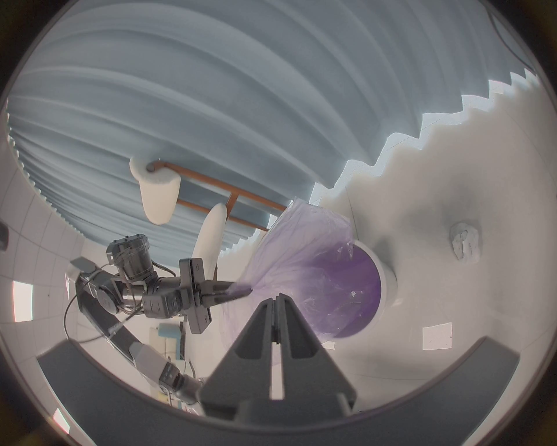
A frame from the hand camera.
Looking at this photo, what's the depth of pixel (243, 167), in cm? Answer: 54.4 centimeters
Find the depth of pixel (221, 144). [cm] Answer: 47.4 centimeters
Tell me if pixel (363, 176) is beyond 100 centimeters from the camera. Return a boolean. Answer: false
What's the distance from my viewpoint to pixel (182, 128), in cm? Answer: 40.4 centimeters
